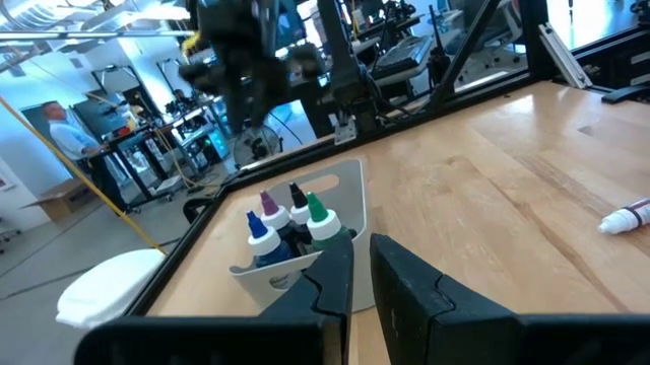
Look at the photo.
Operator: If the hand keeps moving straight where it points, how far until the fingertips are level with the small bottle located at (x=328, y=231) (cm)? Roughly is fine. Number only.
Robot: 15
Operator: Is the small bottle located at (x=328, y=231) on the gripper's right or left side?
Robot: left
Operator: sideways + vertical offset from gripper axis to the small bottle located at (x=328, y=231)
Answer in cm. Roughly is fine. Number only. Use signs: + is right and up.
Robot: (-1, -7)
